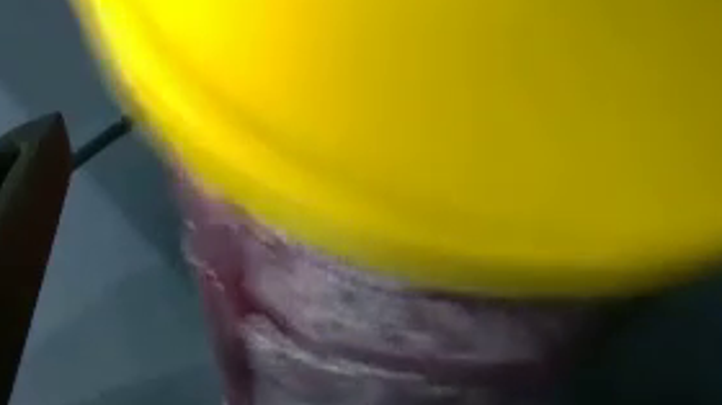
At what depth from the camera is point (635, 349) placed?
27.1 centimetres

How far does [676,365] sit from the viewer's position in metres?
0.27

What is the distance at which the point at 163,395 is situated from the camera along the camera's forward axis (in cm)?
25.6

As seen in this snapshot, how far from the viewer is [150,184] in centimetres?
28.6

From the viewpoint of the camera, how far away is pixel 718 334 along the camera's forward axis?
27.6 centimetres

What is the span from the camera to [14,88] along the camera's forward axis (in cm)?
29.8

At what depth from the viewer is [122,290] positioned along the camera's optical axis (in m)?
0.27

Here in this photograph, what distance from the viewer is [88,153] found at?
0.29 m

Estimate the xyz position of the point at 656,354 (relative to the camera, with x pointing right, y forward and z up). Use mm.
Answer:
(92, 272, -48)

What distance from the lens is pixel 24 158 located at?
10.7 cm
